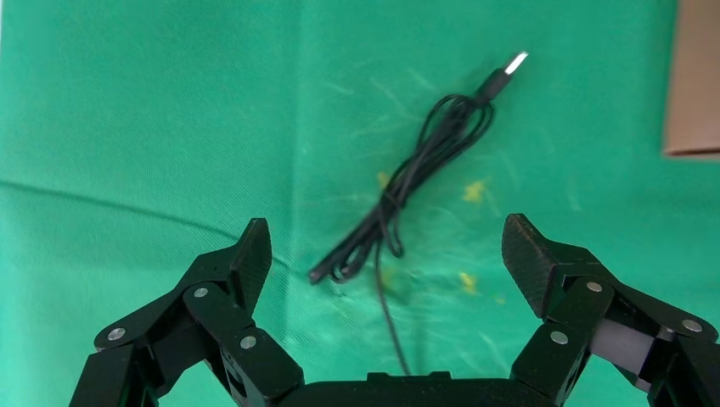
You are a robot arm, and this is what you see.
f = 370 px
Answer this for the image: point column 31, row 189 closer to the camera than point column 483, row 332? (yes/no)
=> yes
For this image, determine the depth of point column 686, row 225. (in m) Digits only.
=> 0.258
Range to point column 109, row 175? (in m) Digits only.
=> 0.195
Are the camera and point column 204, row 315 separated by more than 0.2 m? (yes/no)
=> no
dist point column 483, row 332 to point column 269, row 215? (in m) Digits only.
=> 0.155
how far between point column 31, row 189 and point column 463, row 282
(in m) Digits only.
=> 0.245
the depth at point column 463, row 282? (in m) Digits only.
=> 0.234
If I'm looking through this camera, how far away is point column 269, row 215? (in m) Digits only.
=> 0.210
